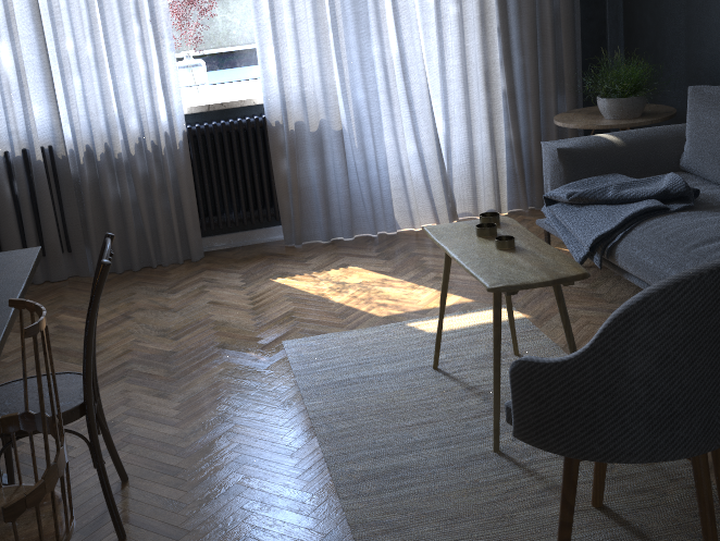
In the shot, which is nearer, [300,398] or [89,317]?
[89,317]

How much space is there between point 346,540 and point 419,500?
0.87 feet

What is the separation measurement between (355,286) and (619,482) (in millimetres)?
2075

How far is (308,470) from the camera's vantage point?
3001 mm

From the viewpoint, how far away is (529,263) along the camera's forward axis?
2972 millimetres

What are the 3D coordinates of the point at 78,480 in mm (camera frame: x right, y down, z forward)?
(-901, 672, 3074)

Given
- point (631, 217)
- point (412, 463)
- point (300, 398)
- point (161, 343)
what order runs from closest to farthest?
1. point (412, 463)
2. point (300, 398)
3. point (631, 217)
4. point (161, 343)

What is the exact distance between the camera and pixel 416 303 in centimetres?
434

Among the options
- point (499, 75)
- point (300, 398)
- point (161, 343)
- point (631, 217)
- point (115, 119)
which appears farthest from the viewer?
point (499, 75)

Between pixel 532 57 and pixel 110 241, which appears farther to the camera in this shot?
pixel 532 57

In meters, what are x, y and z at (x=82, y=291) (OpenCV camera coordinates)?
(-1.46, 0.11, 5.01)

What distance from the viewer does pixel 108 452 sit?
10.6 feet

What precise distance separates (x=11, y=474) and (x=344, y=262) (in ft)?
7.94

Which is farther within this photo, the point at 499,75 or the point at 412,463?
the point at 499,75

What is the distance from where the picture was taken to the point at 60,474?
203 cm

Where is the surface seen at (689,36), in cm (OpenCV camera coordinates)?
(163, -116, 482)

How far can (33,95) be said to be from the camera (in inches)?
195

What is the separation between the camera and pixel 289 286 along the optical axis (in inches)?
186

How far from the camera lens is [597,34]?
18.5ft

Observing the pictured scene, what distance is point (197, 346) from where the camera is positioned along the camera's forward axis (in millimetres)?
4089

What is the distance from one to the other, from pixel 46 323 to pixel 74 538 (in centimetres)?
100

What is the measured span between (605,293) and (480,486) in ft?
5.44

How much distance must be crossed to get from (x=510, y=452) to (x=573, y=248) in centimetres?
127
